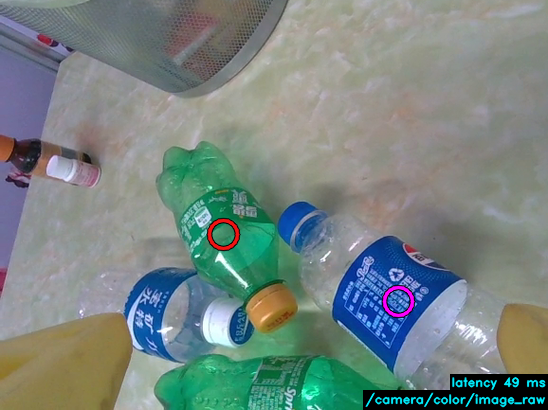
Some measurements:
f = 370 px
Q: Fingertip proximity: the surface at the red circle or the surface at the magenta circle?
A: The surface at the magenta circle.
